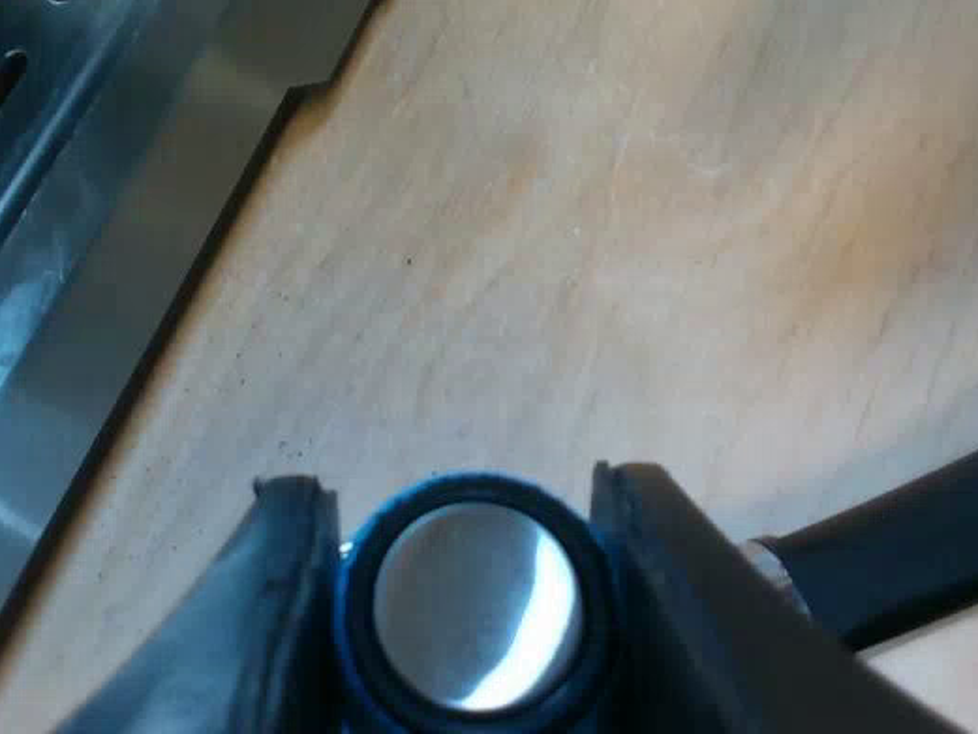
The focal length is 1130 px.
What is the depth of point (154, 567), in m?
0.224
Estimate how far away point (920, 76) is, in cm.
25.2
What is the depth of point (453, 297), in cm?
24.1
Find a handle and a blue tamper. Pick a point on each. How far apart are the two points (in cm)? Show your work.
Handle: at (915, 556), depth: about 18.1 cm
Blue tamper: at (473, 603), depth: about 9.9 cm
Offset in the image plane: about 7.4 cm
Depth offset = 18.1 - 9.9 = 8.2 cm
Straight-line distance = sqrt(offset in the image plane^2 + depth offset^2) = sqrt(7.4^2 + 8.2^2) = 11.0 cm
